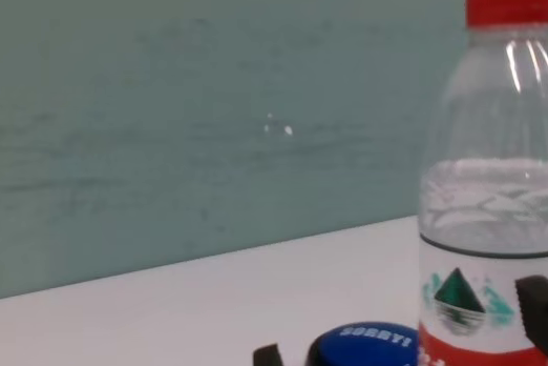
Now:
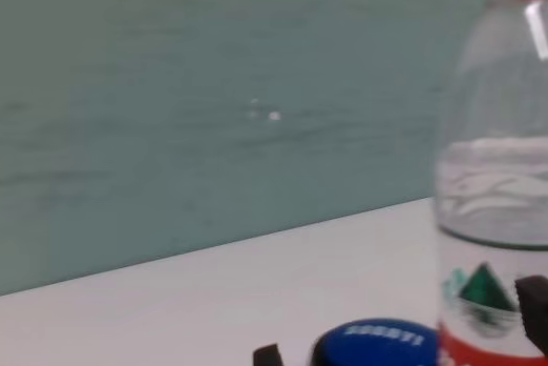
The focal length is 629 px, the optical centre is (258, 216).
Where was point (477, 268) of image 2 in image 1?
[450, 273]
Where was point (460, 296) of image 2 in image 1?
[436, 298]
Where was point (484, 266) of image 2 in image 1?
[457, 272]
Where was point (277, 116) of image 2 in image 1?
[289, 131]
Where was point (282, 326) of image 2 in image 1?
[281, 327]
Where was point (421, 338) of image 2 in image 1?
[409, 340]
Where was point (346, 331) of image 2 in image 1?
[341, 333]
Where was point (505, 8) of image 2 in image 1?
[486, 48]
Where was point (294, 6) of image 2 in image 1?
[311, 27]
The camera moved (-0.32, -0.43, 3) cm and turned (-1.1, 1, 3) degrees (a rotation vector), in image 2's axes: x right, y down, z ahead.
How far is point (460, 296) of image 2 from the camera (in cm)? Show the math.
Same point in image 1: (436, 298)
Lens distortion: small
Without the rotation = (436, 298) rotated by (1.1, -1, -3) degrees = (428, 276)
Disparity in x = 428 - 460 = -32 px
Pixels from centre = 428 - 258 = 170 px
Depth = (focal length * move right - pixels from centre * move ahead) / disparity = (629 * (-0.32) - 170 * 3) / (-32) = (-201.28 - 510) / (-32) = -711.28 / (-32) = 22.2 cm
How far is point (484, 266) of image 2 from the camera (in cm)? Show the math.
Same point in image 1: (457, 272)
Lens distortion: small
Without the rotation = (457, 272) rotated by (1.1, -1, -3) degrees = (447, 249)
Disparity in x = 447 - 484 = -37 px
Pixels from centre = 447 - 258 = 189 px
Depth = (focal length * move right - pixels from centre * move ahead) / disparity = (629 * (-0.32) - 189 * 3) / (-37) = (-201.28 - 567) / (-37) = -768.28 / (-37) = 20.8 cm
